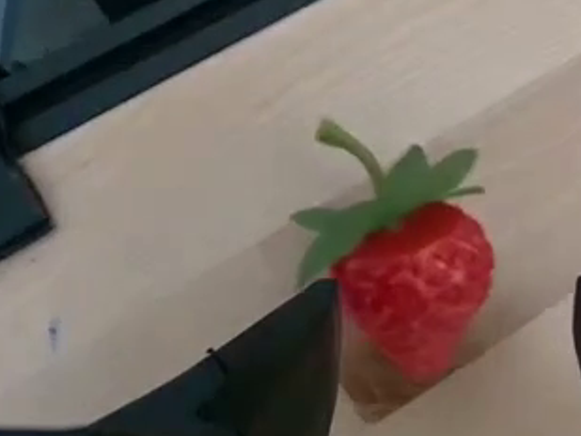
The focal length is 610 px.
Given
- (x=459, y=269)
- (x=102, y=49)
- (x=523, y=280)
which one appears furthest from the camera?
(x=102, y=49)

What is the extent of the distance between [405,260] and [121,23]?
0.313ft

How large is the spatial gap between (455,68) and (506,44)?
1.5 cm

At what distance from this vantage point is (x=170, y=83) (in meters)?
0.150

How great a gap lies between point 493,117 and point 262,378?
3.79 inches

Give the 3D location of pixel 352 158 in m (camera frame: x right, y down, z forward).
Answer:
(0.015, -0.014, 0.142)

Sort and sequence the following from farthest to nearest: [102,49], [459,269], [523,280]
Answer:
1. [102,49]
2. [523,280]
3. [459,269]

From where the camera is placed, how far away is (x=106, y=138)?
0.149 metres

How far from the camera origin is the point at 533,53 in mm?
141

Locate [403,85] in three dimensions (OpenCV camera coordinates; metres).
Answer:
(0.027, -0.032, 0.144)

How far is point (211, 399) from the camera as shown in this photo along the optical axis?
66 mm

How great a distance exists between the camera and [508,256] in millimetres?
133

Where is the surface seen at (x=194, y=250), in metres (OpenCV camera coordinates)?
(-0.021, 0.007, 0.142)

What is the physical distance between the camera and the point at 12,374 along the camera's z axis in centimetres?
14.2

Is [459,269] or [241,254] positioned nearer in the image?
[459,269]

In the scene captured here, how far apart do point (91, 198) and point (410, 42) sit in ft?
0.273

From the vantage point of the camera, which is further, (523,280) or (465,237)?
(523,280)

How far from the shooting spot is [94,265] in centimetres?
14.4

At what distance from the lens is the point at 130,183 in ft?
0.480

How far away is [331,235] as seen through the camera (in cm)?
11.5

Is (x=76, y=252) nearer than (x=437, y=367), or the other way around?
(x=437, y=367)
